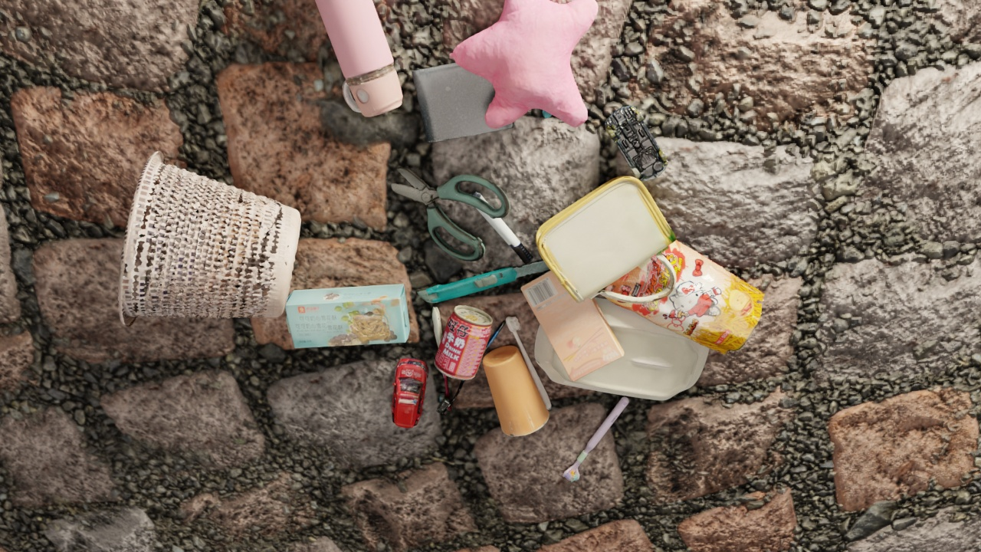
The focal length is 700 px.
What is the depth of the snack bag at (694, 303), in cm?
100.7
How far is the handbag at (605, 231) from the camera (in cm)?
96.3
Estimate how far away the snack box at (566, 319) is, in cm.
101.2
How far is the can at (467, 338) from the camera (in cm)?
104.0
